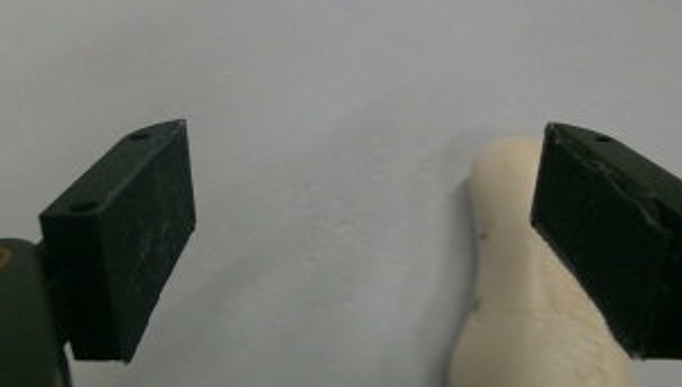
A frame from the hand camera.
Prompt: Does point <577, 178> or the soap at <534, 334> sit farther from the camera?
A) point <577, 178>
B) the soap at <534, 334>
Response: B

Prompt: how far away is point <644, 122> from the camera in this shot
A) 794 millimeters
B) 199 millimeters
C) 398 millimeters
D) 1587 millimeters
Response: B

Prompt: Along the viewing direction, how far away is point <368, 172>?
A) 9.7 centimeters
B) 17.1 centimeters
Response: B

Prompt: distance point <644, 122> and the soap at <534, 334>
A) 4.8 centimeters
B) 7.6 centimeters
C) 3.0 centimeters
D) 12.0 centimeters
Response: D

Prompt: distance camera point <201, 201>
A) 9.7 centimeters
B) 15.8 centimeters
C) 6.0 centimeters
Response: B

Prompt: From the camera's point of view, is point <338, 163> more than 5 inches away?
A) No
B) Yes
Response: B

